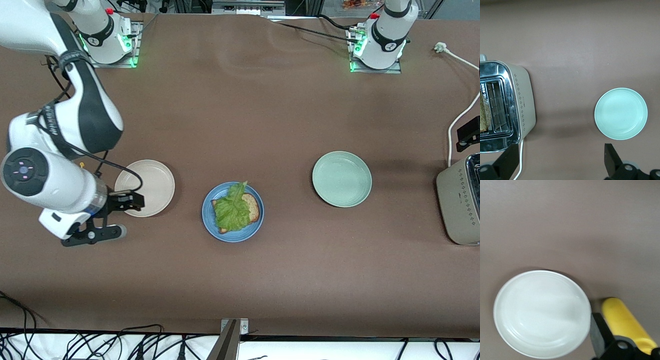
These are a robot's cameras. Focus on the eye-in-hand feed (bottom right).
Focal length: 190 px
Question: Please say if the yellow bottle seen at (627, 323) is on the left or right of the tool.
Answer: right

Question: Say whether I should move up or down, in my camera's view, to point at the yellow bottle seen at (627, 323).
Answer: down

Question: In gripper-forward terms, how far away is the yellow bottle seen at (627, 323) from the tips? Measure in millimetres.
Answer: 140

